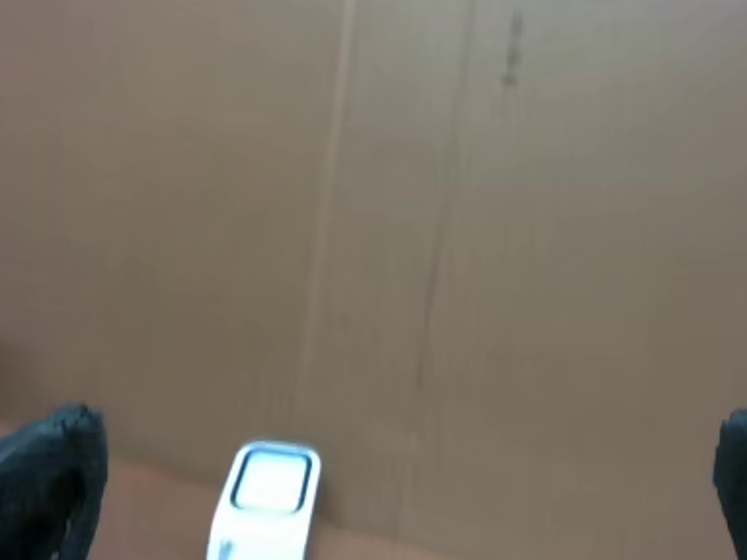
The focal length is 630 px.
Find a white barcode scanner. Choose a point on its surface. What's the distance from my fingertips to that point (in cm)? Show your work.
Where the fingertips would meet: at (414, 438), depth ≈ 9.5 cm
White barcode scanner: at (262, 518), depth ≈ 60.3 cm
Ahead = object depth - fingertip depth = 60.3 - 9.5 = 50.8 cm
Right of the fingertips ≈ -14.6 cm
Down from the fingertips ≈ 26.4 cm
Total distance = √(ahead² + right² + down²) = √(50.8² + (-14.6)² + 26.4²) = 59.1 cm
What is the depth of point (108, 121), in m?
0.825
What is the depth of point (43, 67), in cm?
85.9
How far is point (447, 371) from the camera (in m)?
0.692
